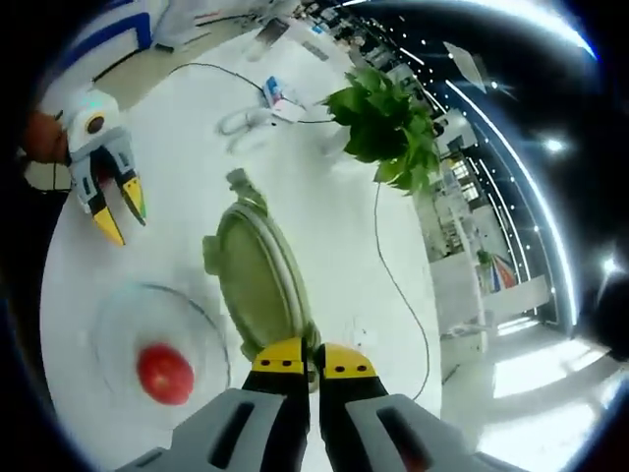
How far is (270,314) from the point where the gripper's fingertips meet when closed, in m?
0.049

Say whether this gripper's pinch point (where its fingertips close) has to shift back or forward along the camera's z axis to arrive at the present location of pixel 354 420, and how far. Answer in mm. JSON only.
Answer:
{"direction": "back", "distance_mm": 83}

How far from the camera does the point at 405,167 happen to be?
407 mm

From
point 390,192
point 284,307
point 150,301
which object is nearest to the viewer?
point 284,307

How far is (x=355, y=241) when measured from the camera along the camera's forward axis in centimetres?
53.1

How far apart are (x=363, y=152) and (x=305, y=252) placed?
0.265 metres

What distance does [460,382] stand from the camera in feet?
6.034

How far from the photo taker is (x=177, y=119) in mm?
272

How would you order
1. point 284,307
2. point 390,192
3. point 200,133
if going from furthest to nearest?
point 390,192 > point 200,133 > point 284,307

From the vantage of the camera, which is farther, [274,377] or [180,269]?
[180,269]

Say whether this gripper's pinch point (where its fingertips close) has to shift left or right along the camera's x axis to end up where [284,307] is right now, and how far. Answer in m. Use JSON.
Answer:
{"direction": "left", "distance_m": 0.037}

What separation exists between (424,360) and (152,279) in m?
0.800

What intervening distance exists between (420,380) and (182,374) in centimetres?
70.5

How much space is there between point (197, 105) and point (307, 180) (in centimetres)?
32.5

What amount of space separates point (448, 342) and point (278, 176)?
286.6 centimetres

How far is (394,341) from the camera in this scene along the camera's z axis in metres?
0.509

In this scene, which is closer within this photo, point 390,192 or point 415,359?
point 415,359

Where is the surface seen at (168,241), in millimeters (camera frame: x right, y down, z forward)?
(-216, -3, 227)

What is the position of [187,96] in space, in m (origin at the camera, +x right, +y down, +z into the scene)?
(-0.306, -0.325, 0.295)

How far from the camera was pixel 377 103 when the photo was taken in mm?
341

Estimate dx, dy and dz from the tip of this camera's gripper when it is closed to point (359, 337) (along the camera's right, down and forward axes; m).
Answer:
(0.063, 0.152, 0.293)

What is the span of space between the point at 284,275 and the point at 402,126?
0.395m

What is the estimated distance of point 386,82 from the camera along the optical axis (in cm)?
35.6

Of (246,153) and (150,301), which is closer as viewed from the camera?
(150,301)

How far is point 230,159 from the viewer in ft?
1.126

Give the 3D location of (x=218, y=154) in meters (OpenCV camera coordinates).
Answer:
(-0.200, -0.166, 0.327)

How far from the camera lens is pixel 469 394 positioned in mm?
1566
